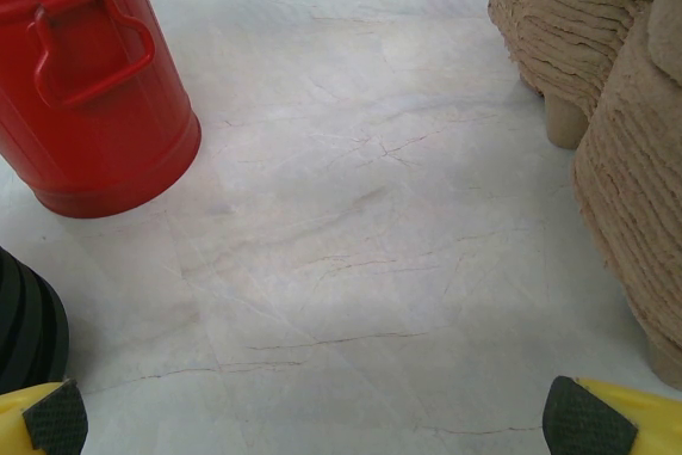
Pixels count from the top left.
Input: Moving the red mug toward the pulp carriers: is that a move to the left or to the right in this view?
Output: right
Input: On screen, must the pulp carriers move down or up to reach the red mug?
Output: up
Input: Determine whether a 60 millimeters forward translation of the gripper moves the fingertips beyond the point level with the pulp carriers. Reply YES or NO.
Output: YES
